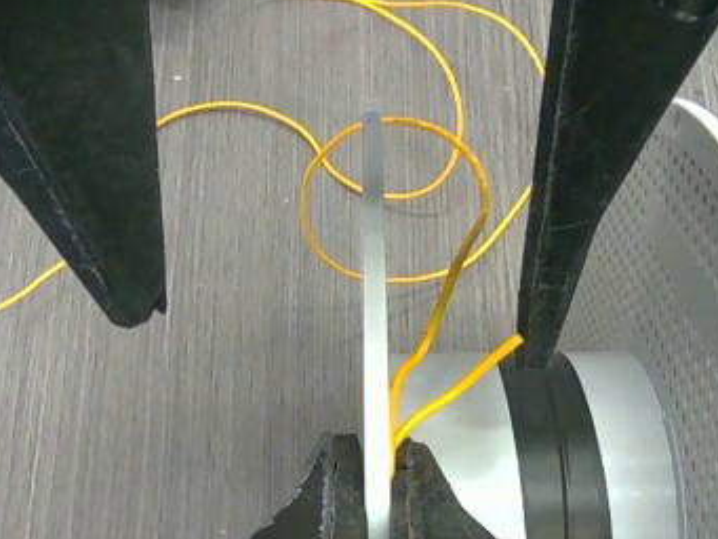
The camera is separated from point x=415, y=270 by 348 mm.
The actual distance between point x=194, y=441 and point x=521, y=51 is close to 228 mm.
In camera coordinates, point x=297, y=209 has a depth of 370 mm.
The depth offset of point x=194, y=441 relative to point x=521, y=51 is -62 mm.
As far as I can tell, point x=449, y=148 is 372 mm from the camera.
